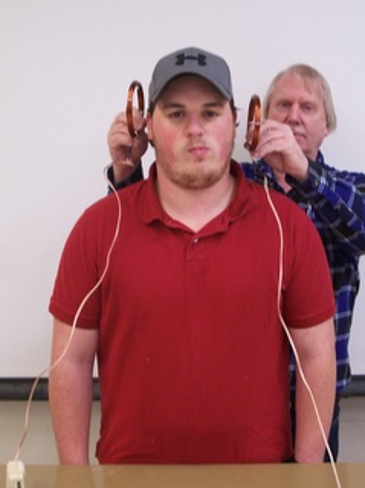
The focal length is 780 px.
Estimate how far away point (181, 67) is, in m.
1.48
